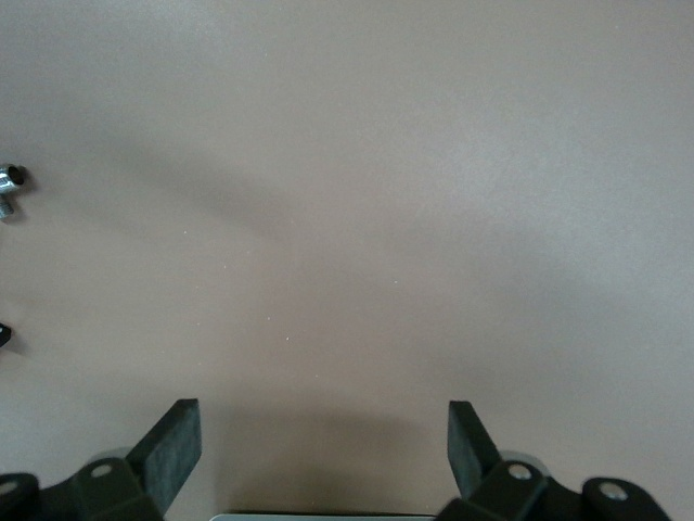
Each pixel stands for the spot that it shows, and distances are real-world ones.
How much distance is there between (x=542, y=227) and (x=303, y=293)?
0.212 m

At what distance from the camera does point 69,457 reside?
41.2 cm

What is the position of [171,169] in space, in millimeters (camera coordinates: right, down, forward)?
(-139, -74, 326)

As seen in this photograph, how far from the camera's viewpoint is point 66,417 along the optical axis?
39.7 cm

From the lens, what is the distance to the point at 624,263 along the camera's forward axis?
369 millimetres

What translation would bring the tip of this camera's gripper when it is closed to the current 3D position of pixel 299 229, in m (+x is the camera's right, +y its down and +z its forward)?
(-0.031, -0.091, 0.182)

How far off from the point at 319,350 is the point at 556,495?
0.962 feet

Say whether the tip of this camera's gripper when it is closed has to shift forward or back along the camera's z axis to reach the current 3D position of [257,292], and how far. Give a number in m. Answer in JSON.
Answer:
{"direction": "forward", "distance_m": 0.199}

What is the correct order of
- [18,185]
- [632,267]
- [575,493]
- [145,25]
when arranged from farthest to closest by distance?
[632,267] > [18,185] > [145,25] > [575,493]

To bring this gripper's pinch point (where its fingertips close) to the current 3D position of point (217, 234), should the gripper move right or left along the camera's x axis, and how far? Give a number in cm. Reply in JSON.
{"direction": "left", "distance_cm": 9.9}

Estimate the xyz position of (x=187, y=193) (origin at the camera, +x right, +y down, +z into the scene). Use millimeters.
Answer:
(-130, -57, 333)

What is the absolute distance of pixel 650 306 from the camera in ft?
1.261

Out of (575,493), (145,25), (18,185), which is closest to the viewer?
(575,493)

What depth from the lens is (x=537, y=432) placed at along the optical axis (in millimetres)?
427

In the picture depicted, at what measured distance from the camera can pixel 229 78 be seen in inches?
12.07

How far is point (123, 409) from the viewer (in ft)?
1.302

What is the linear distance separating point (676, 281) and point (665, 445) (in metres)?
0.191

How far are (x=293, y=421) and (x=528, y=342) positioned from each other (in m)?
0.237

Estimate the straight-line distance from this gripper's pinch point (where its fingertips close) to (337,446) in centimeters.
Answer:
28.5

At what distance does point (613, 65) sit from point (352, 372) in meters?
0.328

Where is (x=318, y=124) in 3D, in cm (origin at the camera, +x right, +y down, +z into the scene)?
(-2.5, -10.7, 32.0)

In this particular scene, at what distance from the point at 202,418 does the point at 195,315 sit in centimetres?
11.0

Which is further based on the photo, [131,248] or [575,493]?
[131,248]

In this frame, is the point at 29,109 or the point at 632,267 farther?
the point at 632,267

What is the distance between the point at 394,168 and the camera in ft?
1.092

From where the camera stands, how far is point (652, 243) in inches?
14.31
